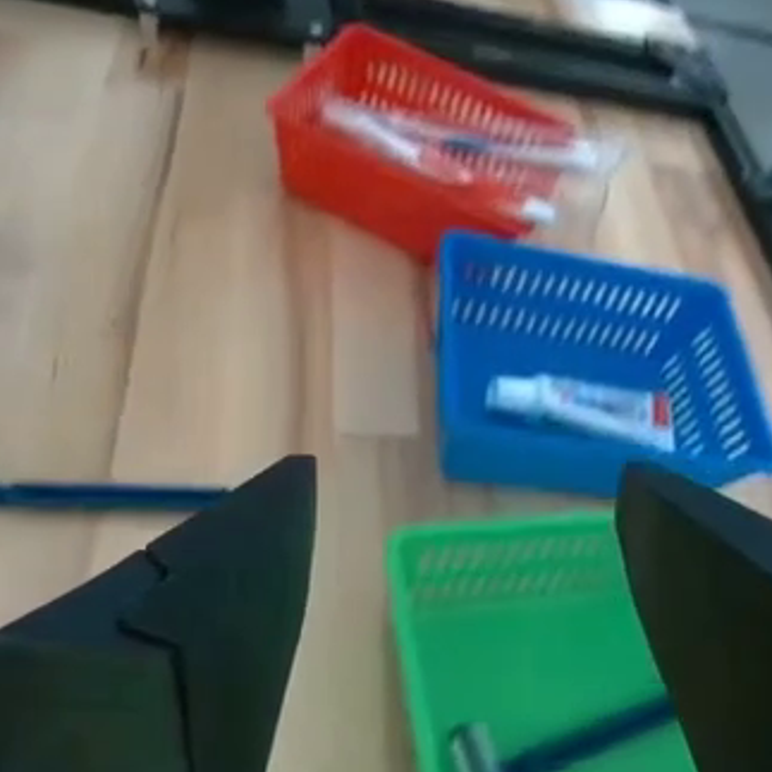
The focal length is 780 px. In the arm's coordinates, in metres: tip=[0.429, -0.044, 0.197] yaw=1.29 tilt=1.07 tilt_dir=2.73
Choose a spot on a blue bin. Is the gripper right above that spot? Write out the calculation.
Blue bin: at (546, 311)
Spot straight below the gripper: below the picture
Gap right in the picture ~ 0.106 m
Gap up in the picture ~ 0.220 m
Picture right, in the arm's axes = (cos(yaw), sin(yaw)) = (cos(1.29), sin(1.29)) = (0.277, 0.961)
Picture up, in the arm's axes = (-sin(yaw), cos(yaw)) = (-0.961, 0.277)
Move = gap right * picture right + gap up * picture up = 0.106 * (0.277, 0.961) + 0.220 * (-0.961, 0.277) = (-0.182, 0.163) m
Target = tip + move = (0.429, -0.044) + (-0.182, 0.163) = (0.247, 0.119) m
Distance to move = sqrt((-0.182)**2 + 0.163**2) = 0.244 m
Lined up (within 0.02 m)? 0.244 >= 0.02, so no
